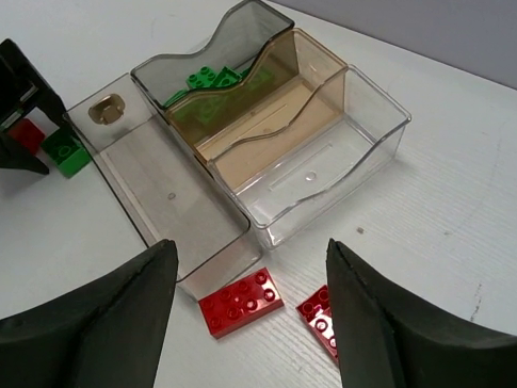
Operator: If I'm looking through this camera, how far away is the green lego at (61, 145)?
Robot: 45.5 centimetres
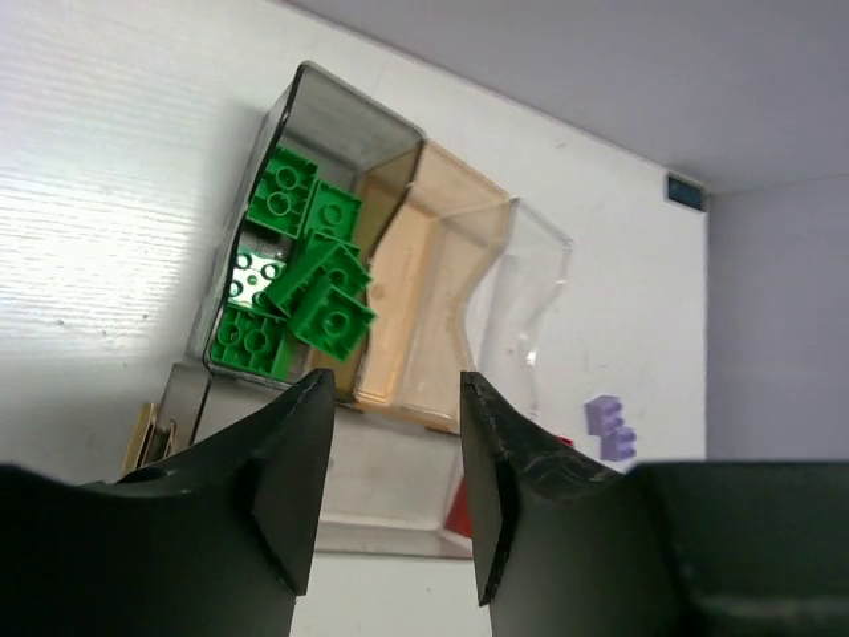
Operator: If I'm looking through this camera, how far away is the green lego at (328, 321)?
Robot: 27.0 centimetres
